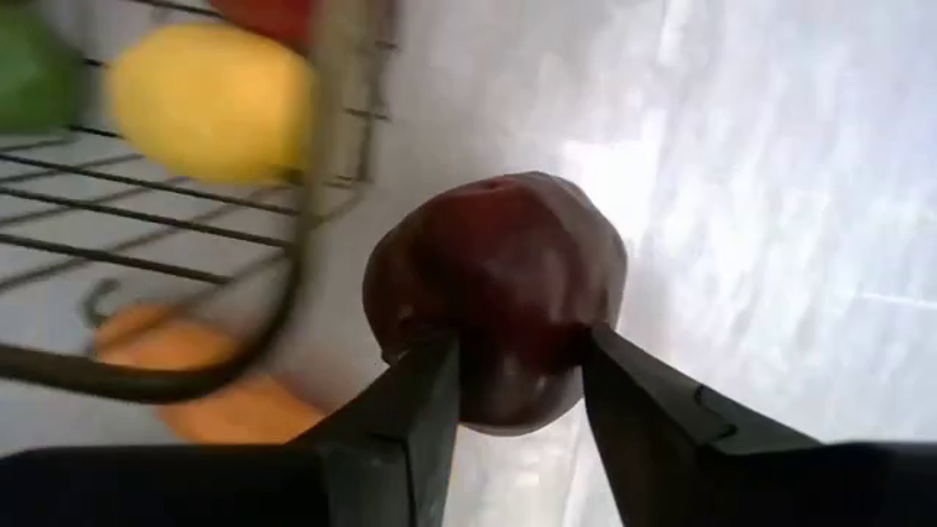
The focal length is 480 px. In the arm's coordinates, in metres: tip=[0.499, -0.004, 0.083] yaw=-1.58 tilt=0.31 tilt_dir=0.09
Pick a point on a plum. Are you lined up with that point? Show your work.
Plum: at (498, 293)
Going straight down, the gripper lands at: (519, 347)
Error right in the picture ≈ -0.005 m
Error up in the picture ≈ 0.014 m
Picture right, in the arm's axes = (cos(yaw), sin(yaw)) = (cos(-1.58), sin(-1.58)) = (-0.009, -1.000)
Picture up, in the arm's axes = (-sin(yaw), cos(yaw)) = (1.000, -0.009)
Move = error right × picture right + error up × picture up = -0.005 × (-0.009, -1.000) + 0.014 × (1.000, -0.009) = (0.014, 0.005) m
New position = tip + move = (0.499, -0.004) + (0.014, 0.005) = (0.513, 0.001) m
Distance to move = √(0.014² + 0.005²) = 0.015 m
Lined up (within 0.02 m)? 0.015 < 0.02, so yes
